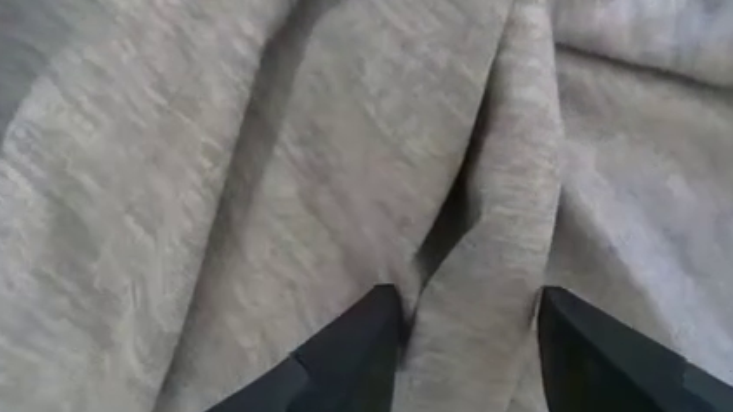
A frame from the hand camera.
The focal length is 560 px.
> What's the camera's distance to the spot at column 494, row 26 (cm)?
11 cm
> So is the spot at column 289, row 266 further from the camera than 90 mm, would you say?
Yes
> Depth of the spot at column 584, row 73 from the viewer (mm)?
117 mm
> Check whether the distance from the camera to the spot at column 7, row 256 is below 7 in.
Yes
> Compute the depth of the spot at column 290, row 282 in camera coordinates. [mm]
119 mm
